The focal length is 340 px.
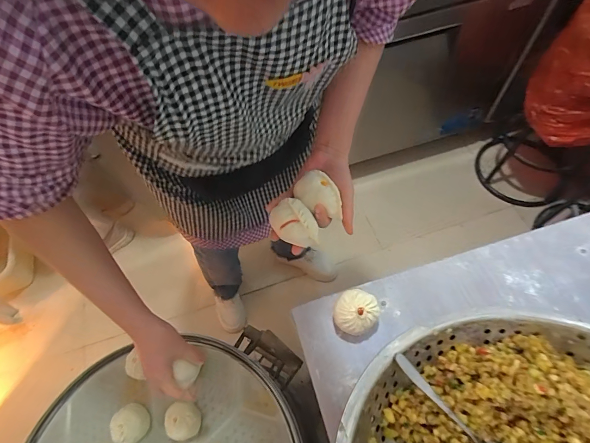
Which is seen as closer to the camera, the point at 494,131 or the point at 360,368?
the point at 360,368

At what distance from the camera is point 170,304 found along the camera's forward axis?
1.399 meters

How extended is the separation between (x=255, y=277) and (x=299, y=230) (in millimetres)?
979

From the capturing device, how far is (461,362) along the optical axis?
0.405 metres

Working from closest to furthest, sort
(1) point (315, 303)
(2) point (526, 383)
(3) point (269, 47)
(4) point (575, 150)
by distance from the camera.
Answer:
1. (3) point (269, 47)
2. (2) point (526, 383)
3. (1) point (315, 303)
4. (4) point (575, 150)

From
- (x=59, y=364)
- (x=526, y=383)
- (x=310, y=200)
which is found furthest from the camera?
(x=59, y=364)

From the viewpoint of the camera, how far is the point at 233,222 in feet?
2.479

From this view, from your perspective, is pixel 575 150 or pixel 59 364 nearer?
pixel 59 364

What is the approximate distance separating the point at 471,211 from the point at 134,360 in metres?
1.411

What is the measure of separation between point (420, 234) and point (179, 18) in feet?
4.542

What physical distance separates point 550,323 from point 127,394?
0.768 m

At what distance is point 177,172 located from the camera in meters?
0.551

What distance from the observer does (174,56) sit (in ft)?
0.837

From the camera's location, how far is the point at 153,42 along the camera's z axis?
23.3 centimetres

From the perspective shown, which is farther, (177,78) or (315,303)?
(315,303)

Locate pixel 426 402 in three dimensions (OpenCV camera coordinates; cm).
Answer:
(15.0, 20.7, 39.4)

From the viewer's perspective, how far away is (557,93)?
1.133m

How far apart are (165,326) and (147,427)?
0.310 metres

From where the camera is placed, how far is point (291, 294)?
1.651m

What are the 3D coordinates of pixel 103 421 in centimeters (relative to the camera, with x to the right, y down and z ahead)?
(-39.1, 40.8, 70.1)

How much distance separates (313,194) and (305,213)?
31 mm

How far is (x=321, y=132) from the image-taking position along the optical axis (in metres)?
0.537

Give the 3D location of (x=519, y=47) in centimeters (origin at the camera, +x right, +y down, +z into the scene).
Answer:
(88.0, -68.4, 135.2)
